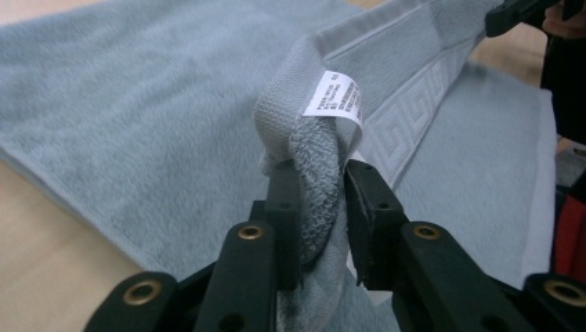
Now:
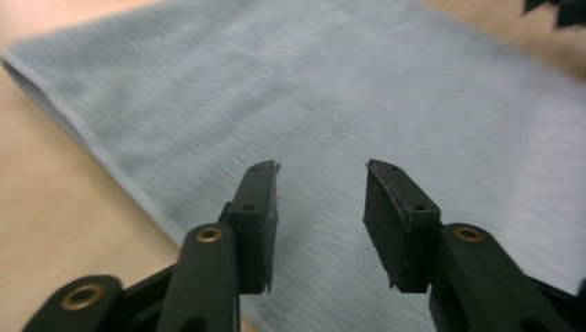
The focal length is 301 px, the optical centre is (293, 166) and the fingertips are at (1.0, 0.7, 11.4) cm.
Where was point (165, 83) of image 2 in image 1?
[74, 81]
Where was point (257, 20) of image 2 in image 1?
[176, 22]
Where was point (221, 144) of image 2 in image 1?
[125, 130]
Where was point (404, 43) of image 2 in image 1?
[321, 37]
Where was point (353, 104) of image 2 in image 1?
[265, 89]
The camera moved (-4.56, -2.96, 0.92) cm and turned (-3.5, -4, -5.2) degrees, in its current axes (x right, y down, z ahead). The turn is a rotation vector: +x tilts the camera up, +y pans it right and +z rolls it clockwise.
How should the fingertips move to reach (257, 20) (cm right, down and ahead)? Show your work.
Match in image 1: (176, 22)
Lens distortion: small
Corrected for the turn = (176, 22) rotated by (3.5, 4, 5.2) degrees = (211, -7)
Disparity in x = 211 - 257 = -46 px
Pixels from centre = 211 - 293 = -82 px
Depth = (focal length * move right - pixels from centre * move ahead) / disparity = (301 * (-4.56) - (-82) * 0.92) / (-46) = (-1372.56 - (-75.44)) / (-46) = -1297.12 / (-46) = 28.2 cm
Right of the camera = (x - centre x) * depth / focal length = (257 - 293) * 28.2 / 301 = -3.4 cm
Down from the camera = (y - centre y) * depth / focal length = (20 - 166) * 28.2 / 301 = -13.7 cm
From the fingertips = (right, down, depth) - fingertips = (-3.4, -13.7, 28.2) - (1.0, 0.7, 11.4) = (-4.4, -14.4, 16.8) cm
Is that point where the fingertips would close? no
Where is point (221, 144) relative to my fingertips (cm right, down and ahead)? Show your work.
Match in image 1: (125, 130)
Lens distortion: small
Corrected for the turn = (125, 130) rotated by (3.5, 4, 5.2) degrees = (155, 99)
Disparity in x = 155 - 221 = -66 px
Pixels from centre = 155 - 293 = -138 px
Depth = (focal length * move right - pixels from centre * move ahead) / disparity = (301 * (-4.56) - (-138) * 0.92) / (-66) = (-1372.56 - (-126.96)) / (-66) = -1245.6 / (-66) = 18.9 cm
Right of the camera = (x - centre x) * depth / focal length = (221 - 293) * 18.9 / 301 = -4.5 cm
Down from the camera = (y - centre y) * depth / focal length = (144 - 166) * 18.9 / 301 = -1.4 cm
From the fingertips = (right, down, depth) - fingertips = (-4.5, -1.4, 18.9) - (1.0, 0.7, 11.4) = (-5.5, -2.1, 7.5) cm
Is that point where the fingertips would close? no
